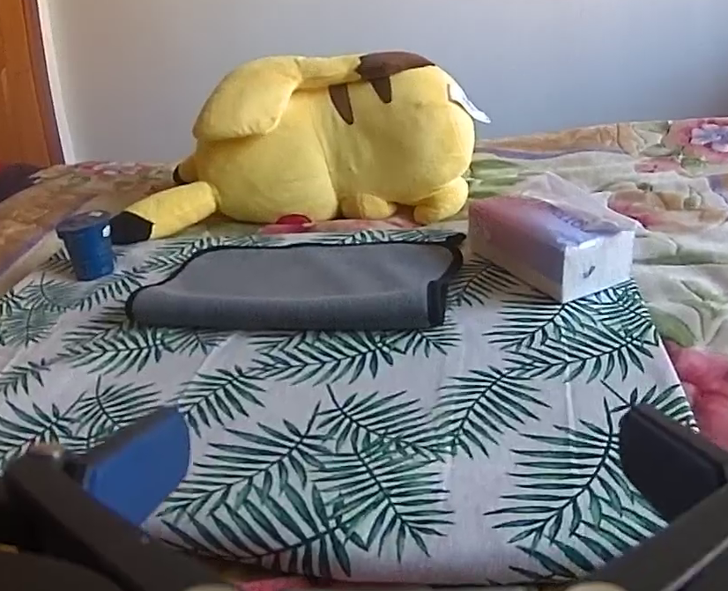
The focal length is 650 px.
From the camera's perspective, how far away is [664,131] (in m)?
0.99

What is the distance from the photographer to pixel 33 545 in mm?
81

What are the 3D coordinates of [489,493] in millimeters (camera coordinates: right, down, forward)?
(69, 113, 352)

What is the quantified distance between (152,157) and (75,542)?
2119 millimetres

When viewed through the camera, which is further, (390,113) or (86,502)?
(390,113)

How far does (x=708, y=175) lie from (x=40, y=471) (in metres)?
0.94

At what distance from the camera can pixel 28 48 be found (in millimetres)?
1799

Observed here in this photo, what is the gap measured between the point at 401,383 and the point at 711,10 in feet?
5.30

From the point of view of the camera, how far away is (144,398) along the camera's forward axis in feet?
1.57

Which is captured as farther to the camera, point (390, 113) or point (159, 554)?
point (390, 113)

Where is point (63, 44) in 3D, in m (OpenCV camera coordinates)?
(-1.015, -0.817, 1.898)

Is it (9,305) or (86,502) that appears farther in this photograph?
(9,305)

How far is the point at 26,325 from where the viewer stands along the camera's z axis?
0.62 meters

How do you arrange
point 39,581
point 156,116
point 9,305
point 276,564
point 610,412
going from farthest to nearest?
point 156,116, point 9,305, point 610,412, point 276,564, point 39,581

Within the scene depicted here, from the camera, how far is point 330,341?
531 mm

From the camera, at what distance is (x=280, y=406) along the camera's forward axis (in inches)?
17.96

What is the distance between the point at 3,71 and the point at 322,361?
5.785ft

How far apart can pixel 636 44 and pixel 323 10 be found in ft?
2.90

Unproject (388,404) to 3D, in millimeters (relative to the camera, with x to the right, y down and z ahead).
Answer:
(16, 76, 448)

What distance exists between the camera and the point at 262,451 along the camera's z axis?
411mm

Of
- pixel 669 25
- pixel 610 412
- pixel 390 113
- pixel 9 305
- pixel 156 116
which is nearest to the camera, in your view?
pixel 610 412

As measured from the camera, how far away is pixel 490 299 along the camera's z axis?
22.62 inches
